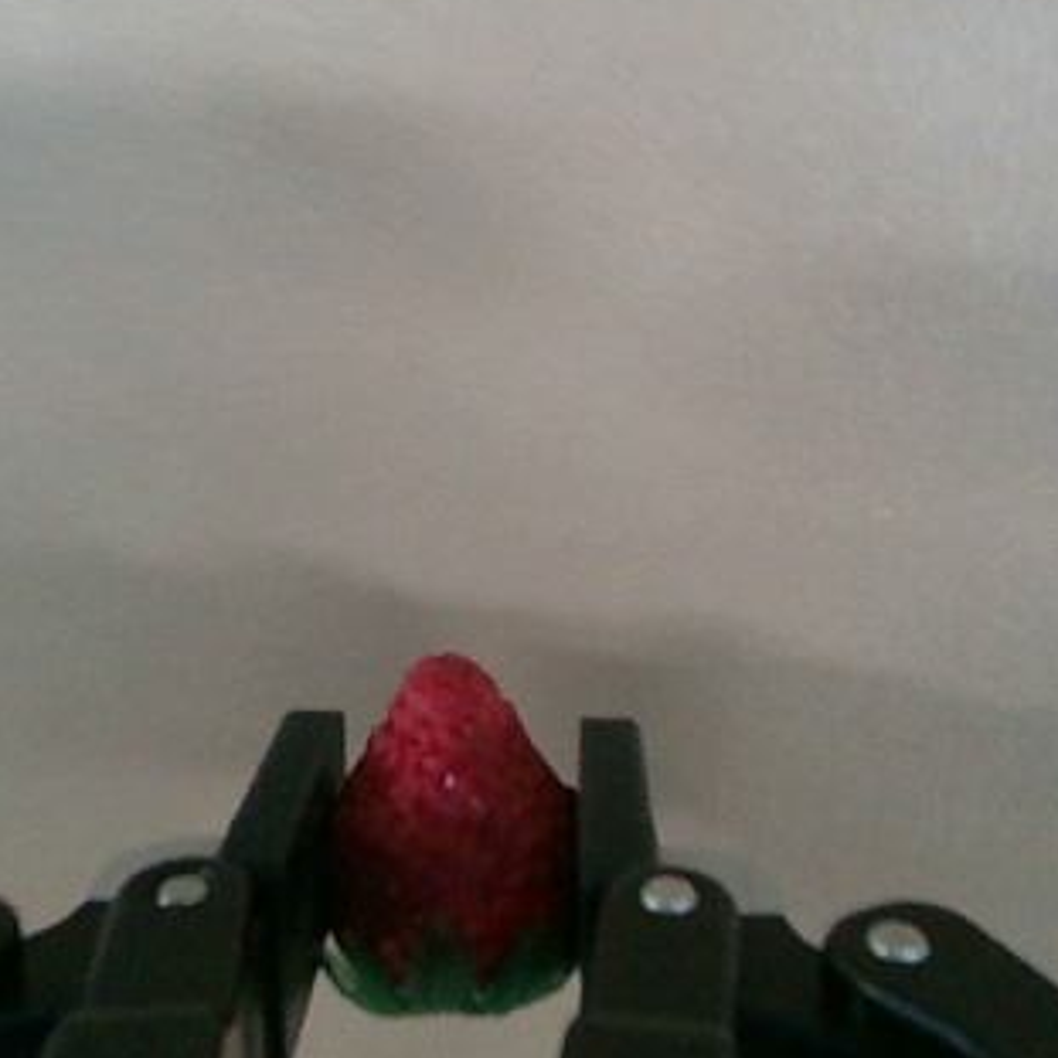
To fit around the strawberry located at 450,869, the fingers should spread 2.6 centimetres.
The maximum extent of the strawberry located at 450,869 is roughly 3.7 centimetres.
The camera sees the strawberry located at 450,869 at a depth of 13.1 centimetres.
